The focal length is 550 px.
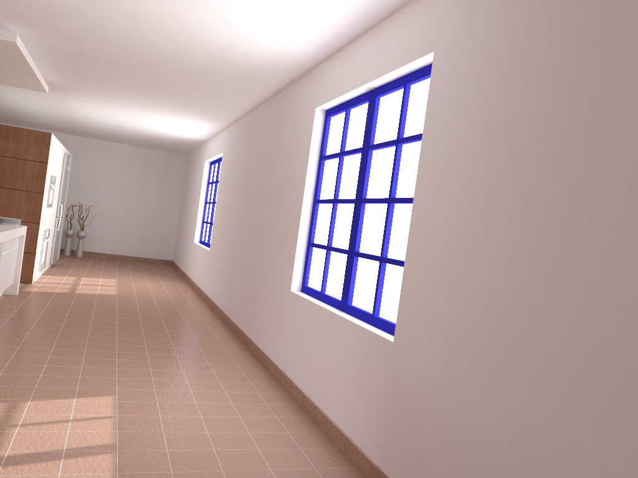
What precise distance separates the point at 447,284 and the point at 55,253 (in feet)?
28.0

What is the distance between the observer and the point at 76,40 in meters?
4.58

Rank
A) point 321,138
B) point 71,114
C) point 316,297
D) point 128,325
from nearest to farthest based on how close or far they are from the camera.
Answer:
1. point 316,297
2. point 321,138
3. point 128,325
4. point 71,114

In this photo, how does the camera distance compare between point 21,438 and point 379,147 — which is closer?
point 21,438

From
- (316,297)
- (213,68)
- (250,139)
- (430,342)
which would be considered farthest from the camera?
(250,139)

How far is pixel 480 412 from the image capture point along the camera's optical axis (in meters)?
2.04

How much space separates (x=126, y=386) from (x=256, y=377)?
3.36ft

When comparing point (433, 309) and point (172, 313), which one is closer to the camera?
point (433, 309)

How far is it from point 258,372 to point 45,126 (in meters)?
8.50

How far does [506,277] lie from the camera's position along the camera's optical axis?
1996mm

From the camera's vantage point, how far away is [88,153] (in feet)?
38.4

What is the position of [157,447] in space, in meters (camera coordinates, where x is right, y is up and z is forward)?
(-0.82, -1.06, 2.79)

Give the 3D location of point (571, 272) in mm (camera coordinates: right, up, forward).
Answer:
(787, -104, 1722)

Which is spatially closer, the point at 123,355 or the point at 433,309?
the point at 433,309

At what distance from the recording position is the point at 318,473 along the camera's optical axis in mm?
2756

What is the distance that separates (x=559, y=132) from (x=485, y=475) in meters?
1.22

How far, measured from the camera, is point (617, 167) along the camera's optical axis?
1610 mm

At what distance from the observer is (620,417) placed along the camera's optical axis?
4.92 feet

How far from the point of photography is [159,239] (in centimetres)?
1233

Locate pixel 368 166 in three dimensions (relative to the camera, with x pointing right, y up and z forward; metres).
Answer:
(0.31, 0.46, 3.47)

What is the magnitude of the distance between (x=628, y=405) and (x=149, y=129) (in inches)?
346

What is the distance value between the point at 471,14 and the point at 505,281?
4.00ft

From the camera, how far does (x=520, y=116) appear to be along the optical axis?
2037mm
